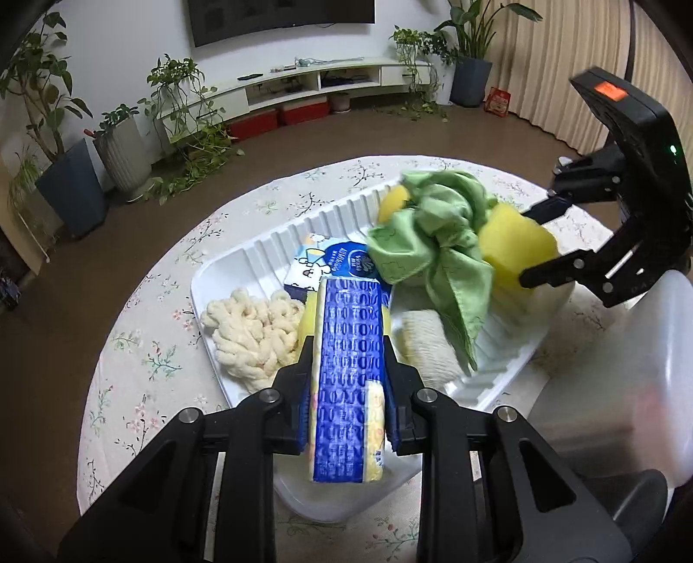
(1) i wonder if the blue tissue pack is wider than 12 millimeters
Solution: Yes
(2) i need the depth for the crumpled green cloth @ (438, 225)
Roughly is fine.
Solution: 153 millimeters
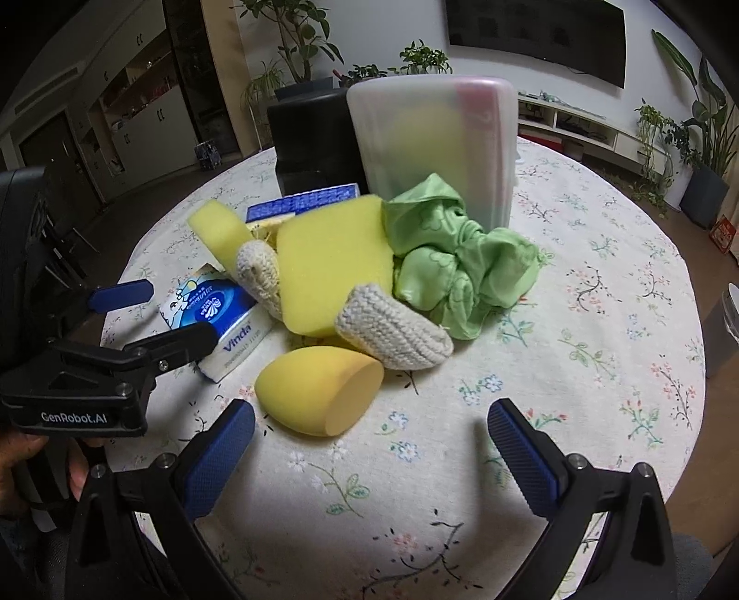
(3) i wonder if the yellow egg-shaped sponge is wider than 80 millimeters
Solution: No
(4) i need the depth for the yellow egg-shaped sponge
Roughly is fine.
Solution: 100 millimeters
